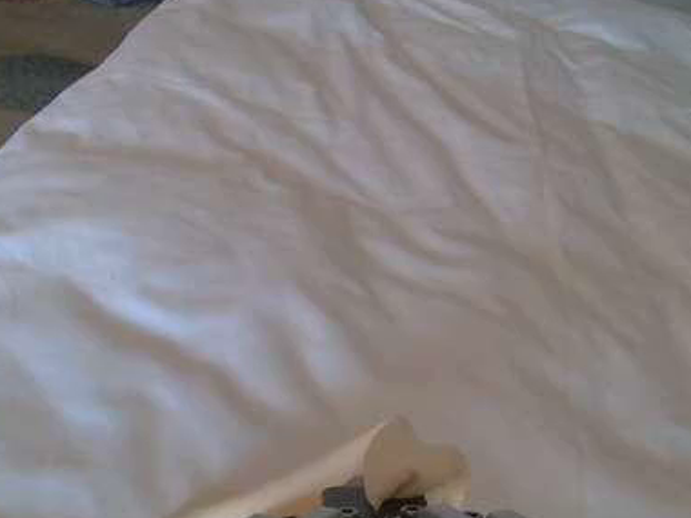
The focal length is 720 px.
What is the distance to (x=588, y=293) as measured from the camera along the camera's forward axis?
50.7cm

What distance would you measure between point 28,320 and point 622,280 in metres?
0.41

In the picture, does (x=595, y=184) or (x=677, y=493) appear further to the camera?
(x=595, y=184)

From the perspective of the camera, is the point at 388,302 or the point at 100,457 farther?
the point at 388,302

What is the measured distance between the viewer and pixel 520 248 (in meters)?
0.53

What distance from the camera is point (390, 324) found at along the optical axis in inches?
16.93

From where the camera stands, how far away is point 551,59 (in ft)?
3.04

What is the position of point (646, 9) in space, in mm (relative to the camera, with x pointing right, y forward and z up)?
(486, 1211, 400)

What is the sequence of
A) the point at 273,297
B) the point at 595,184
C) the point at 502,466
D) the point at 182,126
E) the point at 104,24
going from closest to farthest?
the point at 502,466 < the point at 273,297 < the point at 182,126 < the point at 595,184 < the point at 104,24

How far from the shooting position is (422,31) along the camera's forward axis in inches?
35.75

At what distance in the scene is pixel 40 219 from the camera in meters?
0.45

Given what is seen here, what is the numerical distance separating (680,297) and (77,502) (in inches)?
17.31

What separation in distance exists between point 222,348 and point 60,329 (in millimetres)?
87

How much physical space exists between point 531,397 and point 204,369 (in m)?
0.18

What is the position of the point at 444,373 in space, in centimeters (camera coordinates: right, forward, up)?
(5.6, 40.6, -6.6)

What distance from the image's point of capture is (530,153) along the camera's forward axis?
2.203 ft

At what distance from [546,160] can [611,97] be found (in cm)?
24.9

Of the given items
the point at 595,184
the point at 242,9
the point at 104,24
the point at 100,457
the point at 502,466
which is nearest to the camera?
the point at 100,457

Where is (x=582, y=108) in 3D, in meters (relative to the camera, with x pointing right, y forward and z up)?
(0.261, 0.814, 0.164)

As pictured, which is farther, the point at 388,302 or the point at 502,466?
the point at 388,302

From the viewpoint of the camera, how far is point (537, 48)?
946 millimetres

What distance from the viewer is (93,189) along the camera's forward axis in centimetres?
48.0
